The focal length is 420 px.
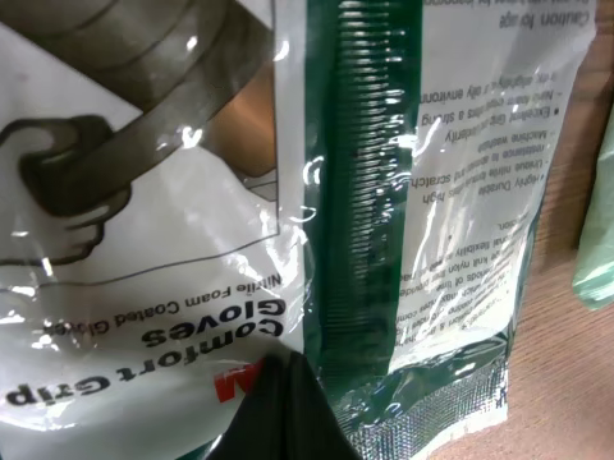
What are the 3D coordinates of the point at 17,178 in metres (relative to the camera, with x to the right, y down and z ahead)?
(-0.045, -0.008, 0.063)

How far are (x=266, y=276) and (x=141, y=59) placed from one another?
0.046 m

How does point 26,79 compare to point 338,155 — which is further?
point 338,155

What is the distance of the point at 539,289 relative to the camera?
14.0 centimetres

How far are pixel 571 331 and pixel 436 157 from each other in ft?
0.352

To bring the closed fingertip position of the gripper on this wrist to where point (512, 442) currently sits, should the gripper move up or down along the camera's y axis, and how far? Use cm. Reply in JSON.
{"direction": "down", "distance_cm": 4.7}

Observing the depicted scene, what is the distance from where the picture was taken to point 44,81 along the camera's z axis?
60 millimetres

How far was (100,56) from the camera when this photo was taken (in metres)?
0.063

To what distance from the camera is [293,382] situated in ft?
0.262

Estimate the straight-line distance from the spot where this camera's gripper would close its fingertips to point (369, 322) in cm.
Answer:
2.4

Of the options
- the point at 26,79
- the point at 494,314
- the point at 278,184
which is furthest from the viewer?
the point at 494,314

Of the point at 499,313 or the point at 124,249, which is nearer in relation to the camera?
the point at 124,249

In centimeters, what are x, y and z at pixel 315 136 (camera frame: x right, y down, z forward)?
(0.2, -1.9, 8.3)

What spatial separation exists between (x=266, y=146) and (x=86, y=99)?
32mm

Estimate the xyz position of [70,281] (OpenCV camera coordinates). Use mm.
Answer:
(-41, 9, 70)

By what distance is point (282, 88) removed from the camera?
0.077 metres

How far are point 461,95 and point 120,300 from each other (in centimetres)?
8.3

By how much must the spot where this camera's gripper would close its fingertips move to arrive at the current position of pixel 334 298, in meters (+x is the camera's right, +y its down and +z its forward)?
(0.012, -0.018, 0.001)

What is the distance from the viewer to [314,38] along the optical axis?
0.250 feet

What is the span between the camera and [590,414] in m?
0.186

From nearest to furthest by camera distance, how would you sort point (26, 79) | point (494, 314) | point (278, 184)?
point (26, 79), point (278, 184), point (494, 314)

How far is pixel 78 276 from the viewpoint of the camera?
7.1 cm

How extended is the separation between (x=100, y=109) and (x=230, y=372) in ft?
0.191

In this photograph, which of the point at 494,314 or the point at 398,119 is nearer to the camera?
the point at 398,119

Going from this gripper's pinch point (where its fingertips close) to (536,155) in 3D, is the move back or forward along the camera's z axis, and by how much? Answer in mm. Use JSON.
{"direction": "forward", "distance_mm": 21}

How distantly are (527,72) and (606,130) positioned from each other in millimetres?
45

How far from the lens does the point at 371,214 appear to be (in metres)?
0.093
